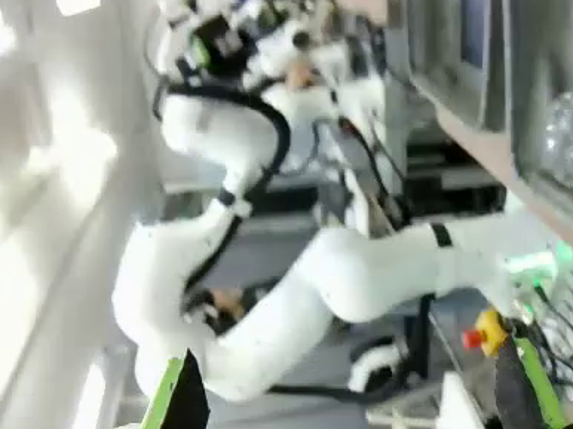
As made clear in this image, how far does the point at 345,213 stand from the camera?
251.0cm

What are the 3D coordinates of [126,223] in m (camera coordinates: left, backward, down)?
(1.402, -4.667, 0.077)

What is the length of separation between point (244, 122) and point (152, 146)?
488.1 centimetres

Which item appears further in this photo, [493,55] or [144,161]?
[144,161]

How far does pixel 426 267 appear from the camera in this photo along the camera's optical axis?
81.4 cm

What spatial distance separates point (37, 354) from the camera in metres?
2.73

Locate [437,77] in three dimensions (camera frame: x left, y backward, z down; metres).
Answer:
(-0.222, -0.774, -0.203)

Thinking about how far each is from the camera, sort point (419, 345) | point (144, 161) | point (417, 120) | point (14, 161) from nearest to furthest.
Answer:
point (417, 120), point (14, 161), point (419, 345), point (144, 161)

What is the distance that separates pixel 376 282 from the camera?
0.80 meters

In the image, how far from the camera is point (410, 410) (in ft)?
8.91

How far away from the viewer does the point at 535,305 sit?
32.33 inches

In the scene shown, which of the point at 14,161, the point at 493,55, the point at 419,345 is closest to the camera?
the point at 493,55

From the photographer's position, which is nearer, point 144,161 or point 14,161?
point 14,161

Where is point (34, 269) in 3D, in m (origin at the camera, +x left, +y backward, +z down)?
(1.428, -2.867, 0.308)

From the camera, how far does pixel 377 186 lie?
7.218 feet

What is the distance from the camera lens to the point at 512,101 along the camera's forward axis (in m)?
0.46

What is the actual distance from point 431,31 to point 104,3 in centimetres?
449.2

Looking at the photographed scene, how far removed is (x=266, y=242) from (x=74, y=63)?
2513 millimetres

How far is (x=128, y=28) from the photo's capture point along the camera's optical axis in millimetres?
5211

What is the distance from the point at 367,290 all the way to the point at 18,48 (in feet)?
9.55

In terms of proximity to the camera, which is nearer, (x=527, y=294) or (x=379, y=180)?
(x=527, y=294)

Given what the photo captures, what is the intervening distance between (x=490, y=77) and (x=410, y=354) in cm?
286.0

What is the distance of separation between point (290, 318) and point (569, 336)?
0.45 meters
